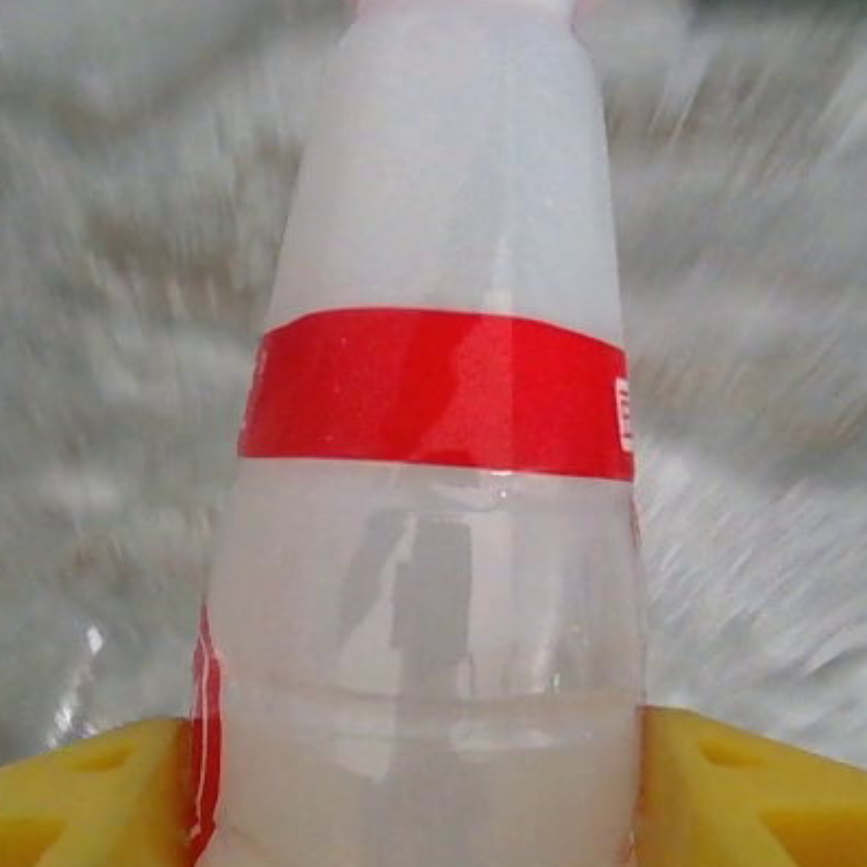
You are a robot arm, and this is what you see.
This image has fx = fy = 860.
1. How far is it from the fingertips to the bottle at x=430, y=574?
The fingertips are 2.8 cm from the bottle at x=430, y=574.
